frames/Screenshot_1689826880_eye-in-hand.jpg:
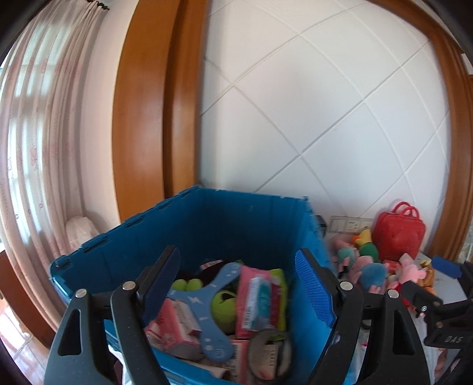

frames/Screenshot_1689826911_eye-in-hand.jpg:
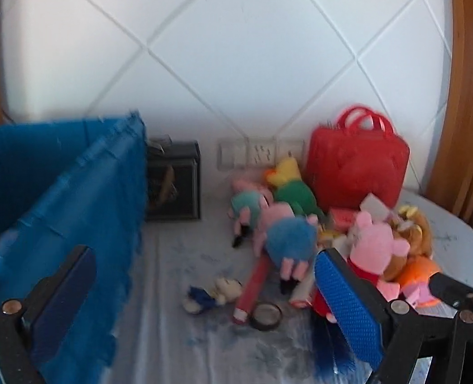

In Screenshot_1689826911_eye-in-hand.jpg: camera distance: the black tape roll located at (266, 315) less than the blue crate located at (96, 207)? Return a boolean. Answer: False
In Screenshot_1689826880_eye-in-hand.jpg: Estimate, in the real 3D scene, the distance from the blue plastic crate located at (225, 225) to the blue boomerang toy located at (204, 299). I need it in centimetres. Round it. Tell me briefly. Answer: Close to 35 centimetres.
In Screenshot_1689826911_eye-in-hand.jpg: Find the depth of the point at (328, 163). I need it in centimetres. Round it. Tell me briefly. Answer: Its depth is about 69 centimetres.
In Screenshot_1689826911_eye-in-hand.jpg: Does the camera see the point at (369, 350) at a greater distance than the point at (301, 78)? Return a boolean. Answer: False
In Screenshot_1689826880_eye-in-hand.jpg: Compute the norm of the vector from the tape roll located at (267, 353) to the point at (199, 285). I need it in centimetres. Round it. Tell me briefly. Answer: Around 22 centimetres, point to point.
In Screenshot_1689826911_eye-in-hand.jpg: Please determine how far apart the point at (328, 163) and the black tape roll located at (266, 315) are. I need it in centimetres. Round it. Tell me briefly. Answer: I'd say 41 centimetres.
